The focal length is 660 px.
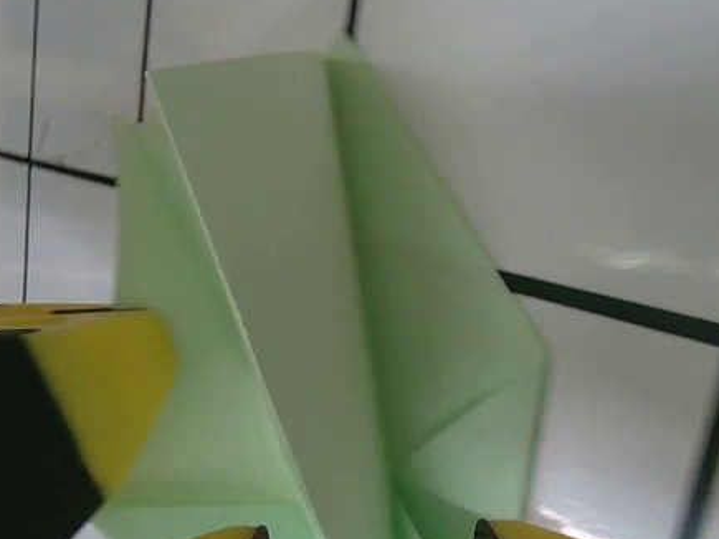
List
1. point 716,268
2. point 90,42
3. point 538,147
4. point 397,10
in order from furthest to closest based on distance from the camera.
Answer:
point 90,42, point 397,10, point 538,147, point 716,268

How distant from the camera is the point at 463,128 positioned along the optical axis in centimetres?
14.0

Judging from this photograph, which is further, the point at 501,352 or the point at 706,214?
the point at 501,352

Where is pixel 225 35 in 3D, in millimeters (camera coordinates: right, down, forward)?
(-40, -69, 198)

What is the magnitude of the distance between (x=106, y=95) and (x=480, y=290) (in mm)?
180

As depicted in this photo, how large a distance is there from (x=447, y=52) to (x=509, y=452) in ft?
0.28

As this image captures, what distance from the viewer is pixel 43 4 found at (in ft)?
0.95

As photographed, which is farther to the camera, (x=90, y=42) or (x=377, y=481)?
(x=90, y=42)

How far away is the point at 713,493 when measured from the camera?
0.347ft

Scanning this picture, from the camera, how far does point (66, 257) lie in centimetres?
27.9

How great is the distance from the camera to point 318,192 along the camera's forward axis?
146 millimetres

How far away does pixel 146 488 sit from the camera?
0.15m

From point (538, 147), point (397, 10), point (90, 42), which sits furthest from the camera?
point (90, 42)

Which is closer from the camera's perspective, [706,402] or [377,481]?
[706,402]

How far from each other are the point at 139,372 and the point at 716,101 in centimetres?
11.8

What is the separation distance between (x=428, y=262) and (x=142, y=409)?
0.07 m

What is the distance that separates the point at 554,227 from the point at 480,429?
0.04 metres

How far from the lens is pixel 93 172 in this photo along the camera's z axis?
26.0 centimetres

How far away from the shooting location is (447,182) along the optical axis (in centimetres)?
14.3

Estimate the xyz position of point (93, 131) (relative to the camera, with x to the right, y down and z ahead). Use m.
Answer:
(-0.104, -0.054, 0.259)

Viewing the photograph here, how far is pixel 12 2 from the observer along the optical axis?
315 mm

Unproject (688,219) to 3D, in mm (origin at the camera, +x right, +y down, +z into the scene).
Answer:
(55, -8, 109)

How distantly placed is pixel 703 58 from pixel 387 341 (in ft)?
0.28
